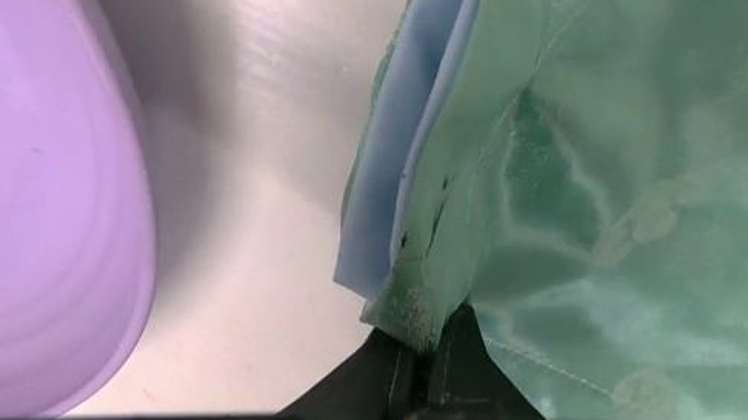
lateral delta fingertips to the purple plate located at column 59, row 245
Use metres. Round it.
It's 0.09 metres left.
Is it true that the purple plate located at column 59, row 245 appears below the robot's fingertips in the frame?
No.
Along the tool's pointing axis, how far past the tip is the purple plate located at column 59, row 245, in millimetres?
7 millimetres or so.
